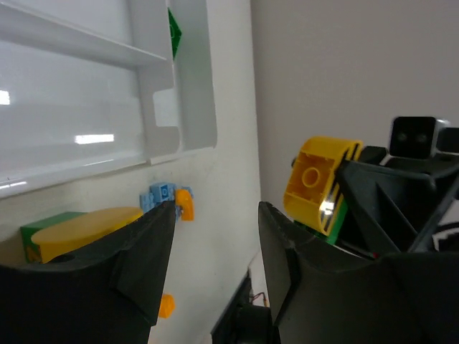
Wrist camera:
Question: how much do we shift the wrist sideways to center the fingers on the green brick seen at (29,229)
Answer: 10.6 centimeters left

